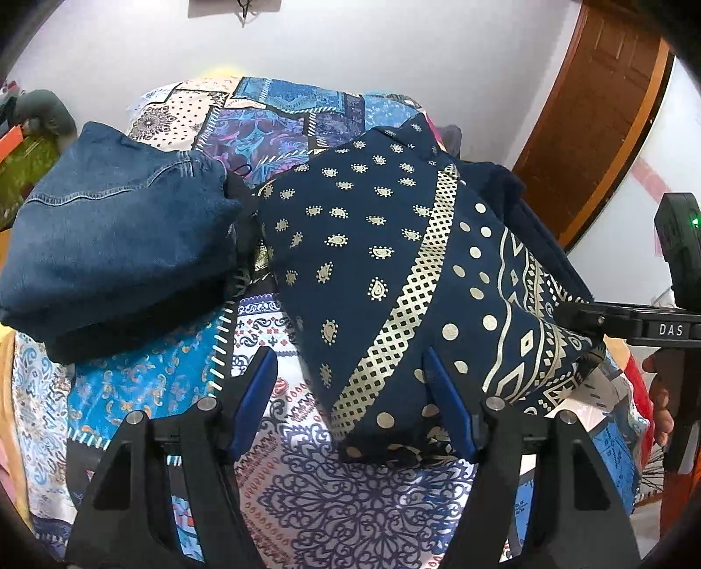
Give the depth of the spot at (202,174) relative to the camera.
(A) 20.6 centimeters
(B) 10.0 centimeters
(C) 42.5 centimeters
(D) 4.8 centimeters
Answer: A
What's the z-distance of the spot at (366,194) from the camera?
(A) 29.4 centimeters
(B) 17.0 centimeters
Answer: B
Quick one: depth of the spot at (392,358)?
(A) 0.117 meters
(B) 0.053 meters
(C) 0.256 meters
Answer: A
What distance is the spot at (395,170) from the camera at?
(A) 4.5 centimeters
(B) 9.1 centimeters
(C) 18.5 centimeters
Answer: C
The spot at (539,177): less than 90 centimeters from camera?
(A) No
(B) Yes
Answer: A
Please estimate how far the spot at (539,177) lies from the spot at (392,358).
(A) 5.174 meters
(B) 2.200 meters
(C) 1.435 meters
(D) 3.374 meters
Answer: B
